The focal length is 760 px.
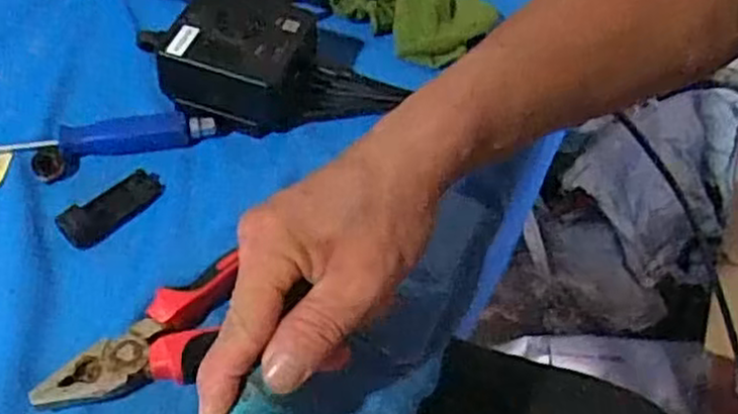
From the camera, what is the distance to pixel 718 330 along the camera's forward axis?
890 mm

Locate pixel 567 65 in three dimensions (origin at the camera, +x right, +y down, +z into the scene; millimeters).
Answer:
(91, -66, 355)

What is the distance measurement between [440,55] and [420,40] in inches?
0.65

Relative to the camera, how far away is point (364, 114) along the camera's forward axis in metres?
0.472

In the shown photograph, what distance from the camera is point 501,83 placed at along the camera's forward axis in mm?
339

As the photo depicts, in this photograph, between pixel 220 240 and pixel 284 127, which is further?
pixel 284 127

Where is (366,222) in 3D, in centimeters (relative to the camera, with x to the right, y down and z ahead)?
(-0.1, 0.6, 30.8)

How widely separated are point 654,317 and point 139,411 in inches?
33.44

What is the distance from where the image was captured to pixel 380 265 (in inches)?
12.09

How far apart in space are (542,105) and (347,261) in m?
0.125

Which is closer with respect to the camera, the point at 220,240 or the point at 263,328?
the point at 263,328

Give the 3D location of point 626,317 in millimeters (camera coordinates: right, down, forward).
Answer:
(353, 152, 1063)

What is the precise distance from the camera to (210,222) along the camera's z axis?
422 mm

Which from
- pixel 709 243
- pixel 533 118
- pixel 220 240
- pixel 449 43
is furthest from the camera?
pixel 709 243

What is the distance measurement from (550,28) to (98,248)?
259 mm

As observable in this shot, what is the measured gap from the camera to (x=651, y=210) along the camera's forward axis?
3.478ft

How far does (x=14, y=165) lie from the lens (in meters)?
0.435

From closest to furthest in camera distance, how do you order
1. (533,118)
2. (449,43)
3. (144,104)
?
(533,118) → (144,104) → (449,43)

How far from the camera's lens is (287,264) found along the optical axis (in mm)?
307

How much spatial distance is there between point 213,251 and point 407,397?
0.417ft

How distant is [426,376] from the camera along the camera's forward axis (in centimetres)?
38.3

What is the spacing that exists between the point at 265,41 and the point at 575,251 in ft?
2.420

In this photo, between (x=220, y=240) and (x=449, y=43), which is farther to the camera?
(x=449, y=43)
